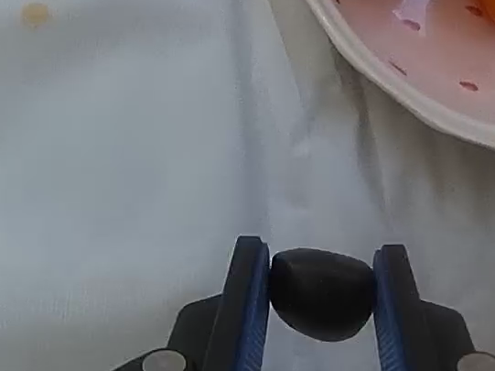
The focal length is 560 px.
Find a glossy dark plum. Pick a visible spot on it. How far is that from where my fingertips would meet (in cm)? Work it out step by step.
Where the fingertips would meet: pixel (317, 263), depth ≈ 13.1 cm
Glossy dark plum: pixel (320, 295), depth ≈ 11.3 cm
Forward = object depth − fingertip depth = 11.3 − 13.1 = -1.8 cm
Right of the fingertips ≈ 0.1 cm
Down from the fingertips ≈ 0.2 cm
Straight-line distance = √(forward² + right² + down²) = √((-1.8)² + 0.1² + 0.2²) = 1.8 cm
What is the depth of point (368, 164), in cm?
20.5
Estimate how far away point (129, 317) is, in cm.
15.7
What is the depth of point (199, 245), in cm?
17.1
